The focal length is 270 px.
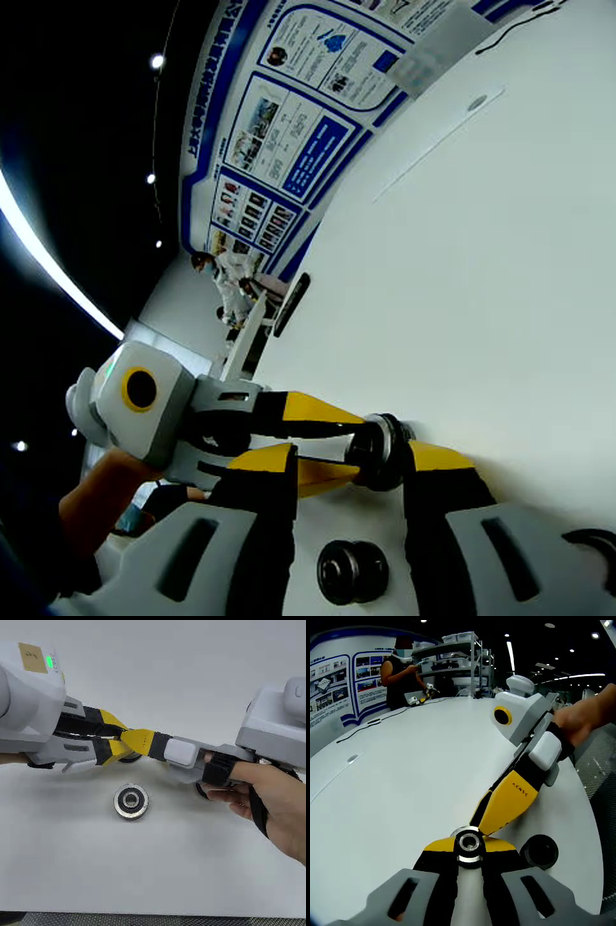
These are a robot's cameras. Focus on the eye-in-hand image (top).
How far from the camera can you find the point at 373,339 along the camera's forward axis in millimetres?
219

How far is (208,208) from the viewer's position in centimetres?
310.2

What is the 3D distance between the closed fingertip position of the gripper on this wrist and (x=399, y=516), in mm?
47

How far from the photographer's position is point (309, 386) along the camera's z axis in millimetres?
304

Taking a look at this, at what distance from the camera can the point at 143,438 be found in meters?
0.13

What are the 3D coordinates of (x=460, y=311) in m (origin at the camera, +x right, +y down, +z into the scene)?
(0.087, 0.001, 0.139)

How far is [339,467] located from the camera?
0.397 ft

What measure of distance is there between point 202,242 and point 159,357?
13.218 ft

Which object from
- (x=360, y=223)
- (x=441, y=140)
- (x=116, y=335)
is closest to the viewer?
(x=441, y=140)

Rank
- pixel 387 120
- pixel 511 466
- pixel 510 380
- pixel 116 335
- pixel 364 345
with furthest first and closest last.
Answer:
pixel 116 335, pixel 387 120, pixel 364 345, pixel 510 380, pixel 511 466

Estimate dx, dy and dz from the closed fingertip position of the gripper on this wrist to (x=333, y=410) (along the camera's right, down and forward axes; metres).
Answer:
(-0.010, -0.009, 0.023)

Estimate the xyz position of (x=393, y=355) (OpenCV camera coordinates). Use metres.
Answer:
(0.060, 0.033, 0.183)

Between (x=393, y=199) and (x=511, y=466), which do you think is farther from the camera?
(x=393, y=199)

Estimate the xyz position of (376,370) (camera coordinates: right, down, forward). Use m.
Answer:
(0.050, 0.046, 0.193)

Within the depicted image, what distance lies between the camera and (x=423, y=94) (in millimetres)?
614

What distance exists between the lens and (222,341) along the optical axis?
13.473 ft

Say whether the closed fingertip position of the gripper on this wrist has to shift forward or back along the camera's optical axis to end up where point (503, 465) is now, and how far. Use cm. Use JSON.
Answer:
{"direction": "back", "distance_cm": 5.0}

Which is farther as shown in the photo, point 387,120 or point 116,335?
point 116,335

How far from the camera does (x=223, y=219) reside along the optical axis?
10.447 ft

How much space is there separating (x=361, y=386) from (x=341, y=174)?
2.34m

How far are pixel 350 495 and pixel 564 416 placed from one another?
136 mm

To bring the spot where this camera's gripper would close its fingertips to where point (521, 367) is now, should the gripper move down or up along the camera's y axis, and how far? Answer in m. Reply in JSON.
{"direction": "up", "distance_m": 0.042}

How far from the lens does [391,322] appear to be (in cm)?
20.8

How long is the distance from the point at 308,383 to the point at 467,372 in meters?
0.22

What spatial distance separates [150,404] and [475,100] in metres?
0.49

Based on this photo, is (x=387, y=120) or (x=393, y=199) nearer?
(x=393, y=199)

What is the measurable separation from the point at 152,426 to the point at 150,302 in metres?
4.55
